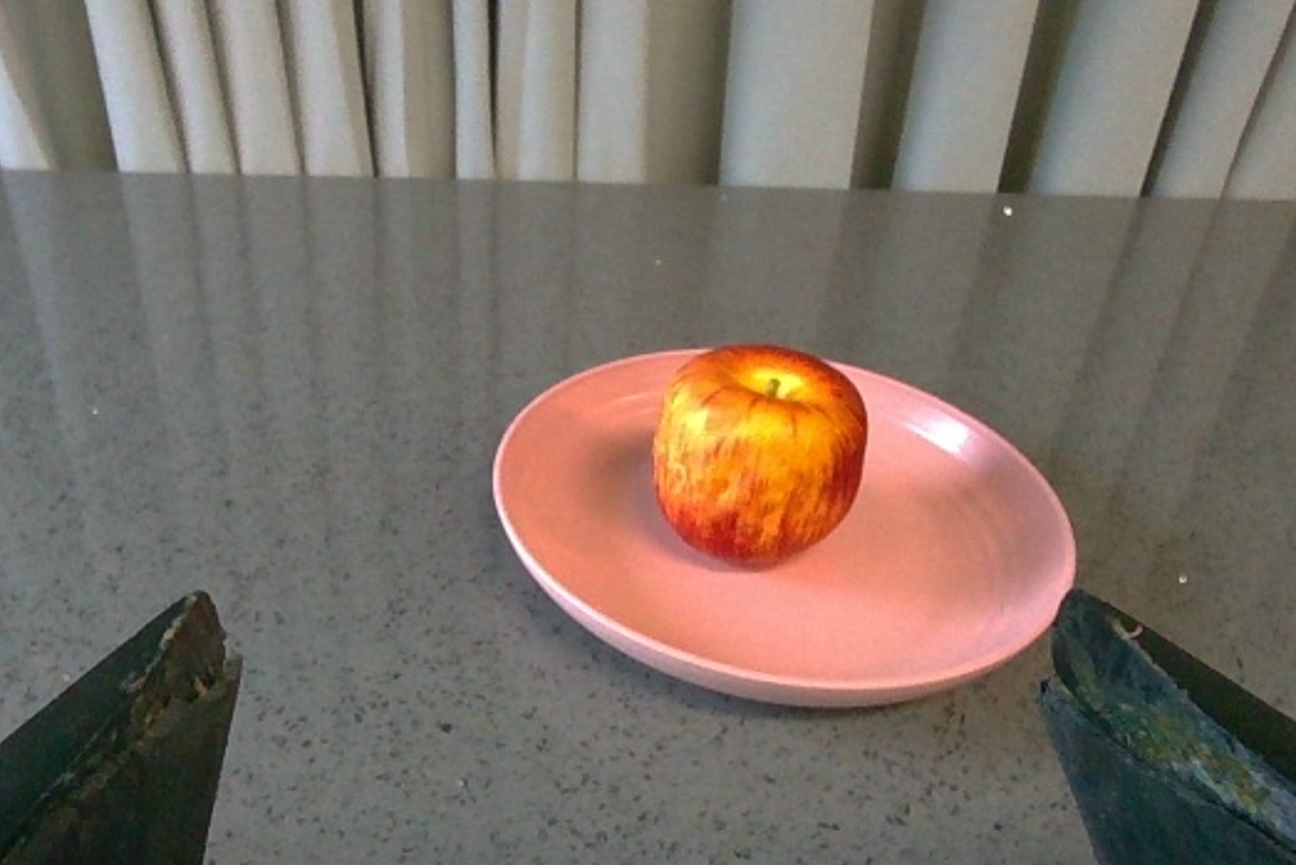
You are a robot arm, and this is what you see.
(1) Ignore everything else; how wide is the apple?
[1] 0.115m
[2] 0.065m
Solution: 2
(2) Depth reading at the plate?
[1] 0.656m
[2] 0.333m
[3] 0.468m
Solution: 2
